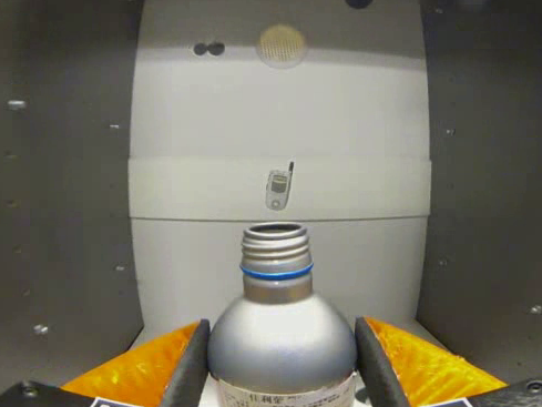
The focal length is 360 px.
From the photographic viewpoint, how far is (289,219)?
377 millimetres

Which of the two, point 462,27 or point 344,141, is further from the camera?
point 344,141

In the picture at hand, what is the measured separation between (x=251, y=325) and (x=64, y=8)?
25.7 centimetres

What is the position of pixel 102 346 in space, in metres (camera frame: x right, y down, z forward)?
(-0.157, 0.155, 0.281)

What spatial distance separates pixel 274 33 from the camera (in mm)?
363

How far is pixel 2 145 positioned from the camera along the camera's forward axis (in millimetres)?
157

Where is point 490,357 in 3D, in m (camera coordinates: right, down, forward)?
(0.186, 0.159, 0.239)

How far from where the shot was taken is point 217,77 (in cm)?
36.3

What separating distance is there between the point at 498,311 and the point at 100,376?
286 millimetres

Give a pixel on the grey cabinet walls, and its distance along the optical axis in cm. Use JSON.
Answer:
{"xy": [8, 153], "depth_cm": 16.3}

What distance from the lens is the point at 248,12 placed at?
35.9 centimetres

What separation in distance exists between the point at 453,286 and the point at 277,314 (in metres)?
0.277

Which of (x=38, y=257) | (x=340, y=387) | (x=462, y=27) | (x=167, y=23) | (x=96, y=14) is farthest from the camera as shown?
(x=167, y=23)

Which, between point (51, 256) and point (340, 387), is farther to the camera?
point (51, 256)

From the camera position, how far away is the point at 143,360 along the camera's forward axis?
4.28 inches

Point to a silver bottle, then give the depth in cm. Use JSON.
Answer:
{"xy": [282, 342], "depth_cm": 11.0}

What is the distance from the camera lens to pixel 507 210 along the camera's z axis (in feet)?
0.785

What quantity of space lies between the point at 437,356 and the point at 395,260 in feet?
0.975

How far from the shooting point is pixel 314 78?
368 millimetres
